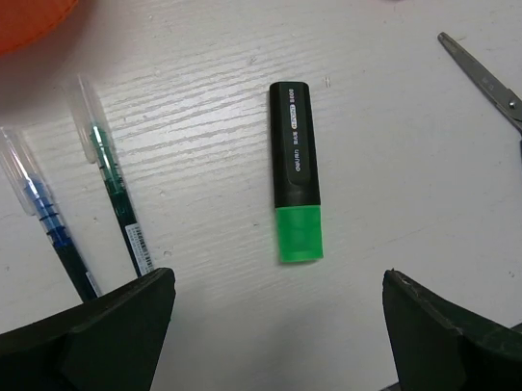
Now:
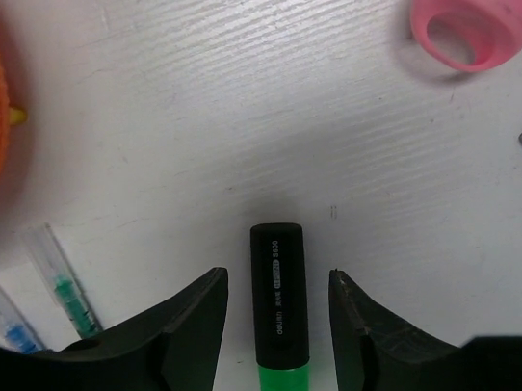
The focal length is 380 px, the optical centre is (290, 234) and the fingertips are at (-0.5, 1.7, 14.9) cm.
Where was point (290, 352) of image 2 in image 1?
[306, 189]
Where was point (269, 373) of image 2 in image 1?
[287, 212]
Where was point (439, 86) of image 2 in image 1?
[386, 1]
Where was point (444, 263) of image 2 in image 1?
[407, 127]
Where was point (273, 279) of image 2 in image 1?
[290, 121]
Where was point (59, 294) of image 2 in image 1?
[94, 139]
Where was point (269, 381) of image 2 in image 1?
[286, 222]
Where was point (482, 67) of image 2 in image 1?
out of view
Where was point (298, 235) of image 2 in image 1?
[306, 91]
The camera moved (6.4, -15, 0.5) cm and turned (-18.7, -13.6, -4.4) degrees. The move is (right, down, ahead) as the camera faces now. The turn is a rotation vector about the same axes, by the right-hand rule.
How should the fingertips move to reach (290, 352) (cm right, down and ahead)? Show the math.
Same point in image 1: (306, 189)
Lens distortion: small
Without the rotation = (306, 189) rotated by (18.7, 13.6, 4.4) degrees = (416, 53)
Shift in y = 53 - 352 = -299 px
Pixels from centre = 53 - 234 = -181 px
Depth = (focal length * move down - pixels from centre * move ahead) / shift = (380 * (-15) - (-181) * 0.5) / (-299) = (-5700 - (-90.5)) / (-299) = -5609.5 / (-299) = 18.8 cm
Right of the camera = (x - centre x) * depth / focal length = (290 - 290) * 18.8 / 380 = 0.0 cm
Down from the camera = (y - centre y) * depth / focal length = (352 - 234) * 18.8 / 380 = 5.8 cm
Offset = (right, down, depth) - fingertips = (0.0, 5.8, 18.8) - (-0.5, 1.7, 14.9) = (0.5, 4.1, 3.9) cm
Between the fingers? no
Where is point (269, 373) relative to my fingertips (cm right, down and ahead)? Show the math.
Same point in image 1: (287, 212)
Lens distortion: small
Without the rotation = (287, 212) rotated by (18.7, 13.6, 4.4) degrees = (390, 81)
Shift in y = 81 - 373 = -292 px
Pixels from centre = 81 - 234 = -153 px
Depth = (focal length * move down - pixels from centre * move ahead) / shift = (380 * (-15) - (-153) * 0.5) / (-292) = (-5700 - (-76.5)) / (-292) = -5623.5 / (-292) = 19.3 cm
Right of the camera = (x - centre x) * depth / focal length = (269 - 290) * 19.3 / 380 = -1.1 cm
Down from the camera = (y - centre y) * depth / focal length = (373 - 234) * 19.3 / 380 = 7.1 cm
Offset = (right, down, depth) - fingertips = (-1.1, 7.1, 19.3) - (-0.5, 1.7, 14.9) = (-0.6, 5.4, 4.4) cm
Between the fingers? no
